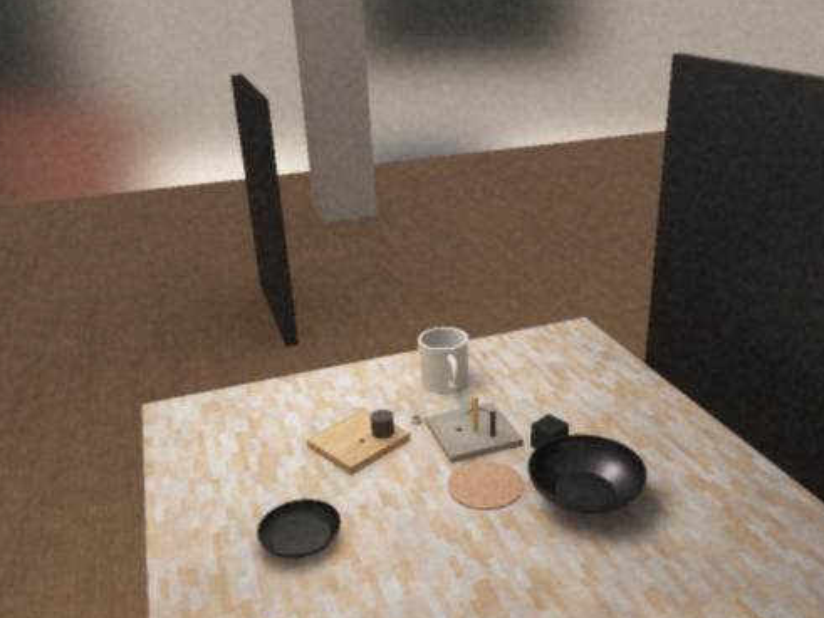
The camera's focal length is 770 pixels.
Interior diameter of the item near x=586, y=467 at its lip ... 15 centimeters
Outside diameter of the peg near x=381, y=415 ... 3 centimeters
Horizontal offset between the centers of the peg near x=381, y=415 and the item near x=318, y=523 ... 22 centimeters
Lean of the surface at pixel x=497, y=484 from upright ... 90°
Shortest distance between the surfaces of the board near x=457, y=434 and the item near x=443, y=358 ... 4 centimeters
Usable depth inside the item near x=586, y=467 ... 4 centimeters
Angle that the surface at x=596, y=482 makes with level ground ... 2°
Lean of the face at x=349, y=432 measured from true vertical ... 90°
